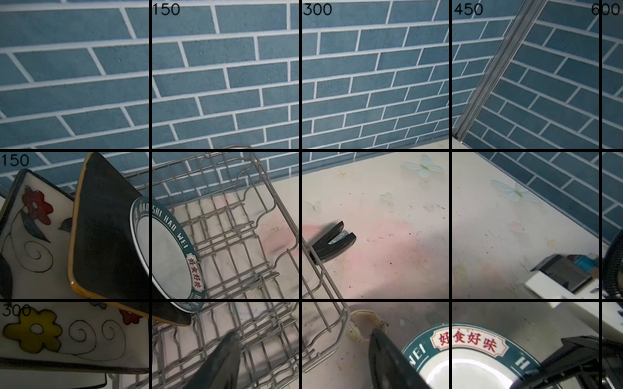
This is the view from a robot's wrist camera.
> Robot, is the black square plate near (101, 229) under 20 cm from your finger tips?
no
